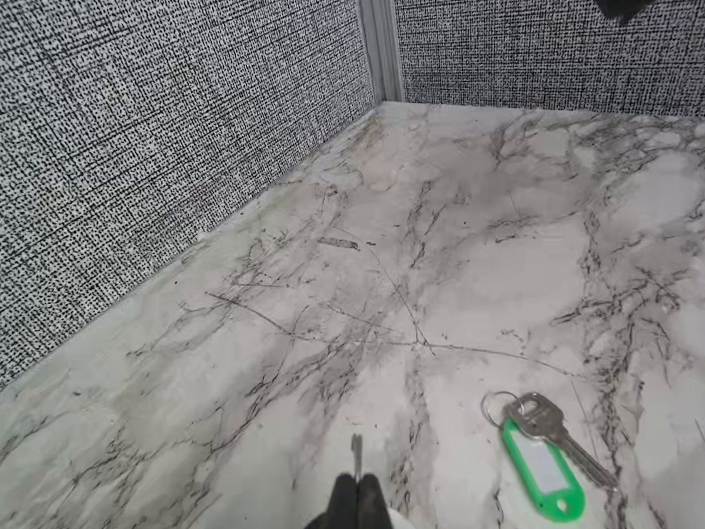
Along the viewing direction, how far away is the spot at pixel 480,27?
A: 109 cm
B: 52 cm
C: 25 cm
B
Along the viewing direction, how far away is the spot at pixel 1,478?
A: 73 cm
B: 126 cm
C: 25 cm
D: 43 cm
C
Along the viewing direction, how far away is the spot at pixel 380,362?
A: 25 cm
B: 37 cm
A
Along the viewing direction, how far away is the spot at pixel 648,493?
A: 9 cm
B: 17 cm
B
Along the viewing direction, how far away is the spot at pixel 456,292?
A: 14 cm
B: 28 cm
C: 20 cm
B
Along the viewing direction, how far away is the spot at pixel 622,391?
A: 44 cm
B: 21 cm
B
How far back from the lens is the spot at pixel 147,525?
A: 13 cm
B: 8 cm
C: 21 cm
C
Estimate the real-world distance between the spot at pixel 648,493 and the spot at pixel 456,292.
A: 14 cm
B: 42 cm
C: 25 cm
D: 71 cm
A
